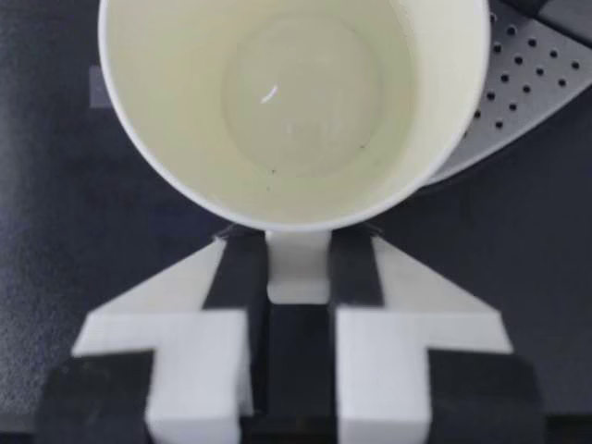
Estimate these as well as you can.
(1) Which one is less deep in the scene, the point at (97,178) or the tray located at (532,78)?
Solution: the tray located at (532,78)
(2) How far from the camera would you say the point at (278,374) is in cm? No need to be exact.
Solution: 25 centimeters
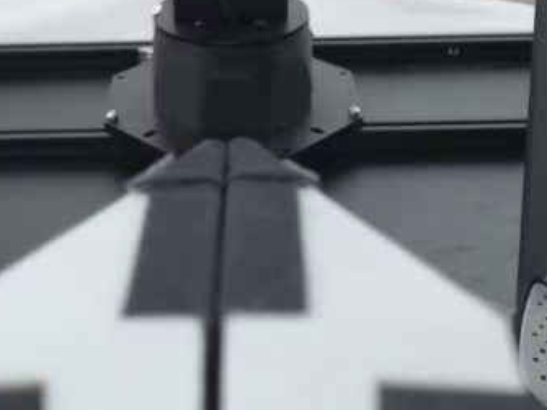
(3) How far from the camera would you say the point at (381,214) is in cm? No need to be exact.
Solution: 74 centimeters
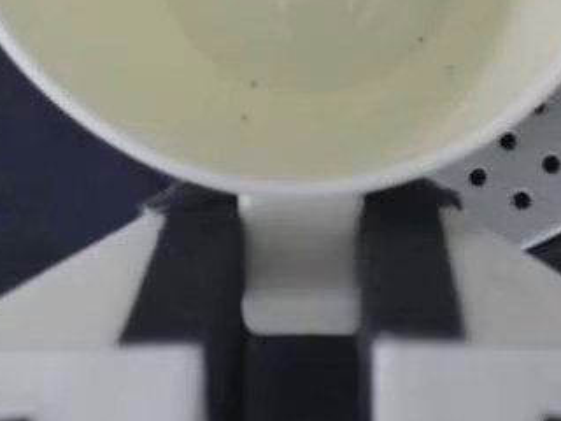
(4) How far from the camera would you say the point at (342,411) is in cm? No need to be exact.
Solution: 24 centimeters
